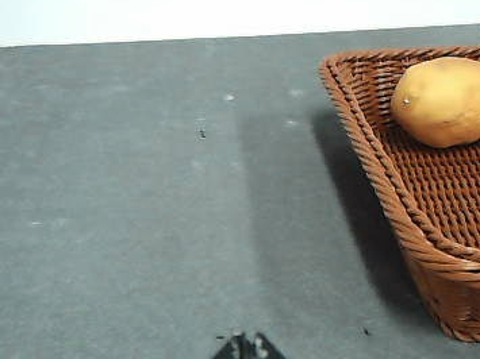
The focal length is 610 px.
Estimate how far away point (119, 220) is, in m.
0.39
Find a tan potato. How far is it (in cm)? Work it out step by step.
Position in the image: (449, 100)
Edges: (437, 146), (459, 58)
Span in the image = sqrt((459 - 437)^2 + (146 - 58)^2) = 91 px
Real span: about 6.2 cm
Depth = focal length * real span / span in the image = 610 * 6.2 / 91 = 41.6 cm
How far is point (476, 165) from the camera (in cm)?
42.3
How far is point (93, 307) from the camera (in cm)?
32.2
